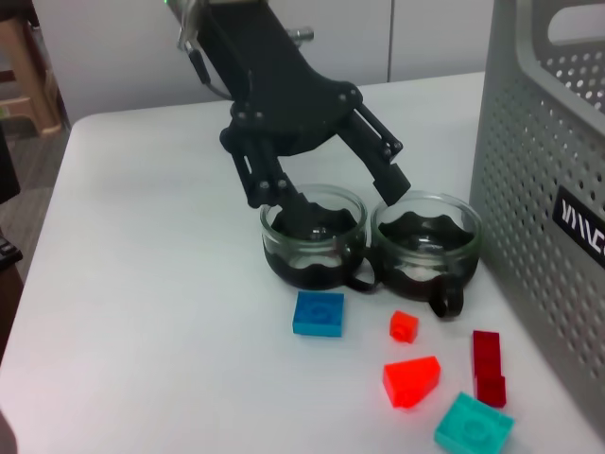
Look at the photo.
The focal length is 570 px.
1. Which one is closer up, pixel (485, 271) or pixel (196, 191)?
It's pixel (485, 271).
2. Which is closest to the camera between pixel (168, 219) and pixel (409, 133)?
That's pixel (168, 219).
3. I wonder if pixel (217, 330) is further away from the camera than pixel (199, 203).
no
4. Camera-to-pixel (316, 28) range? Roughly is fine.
Its depth is about 26 inches.
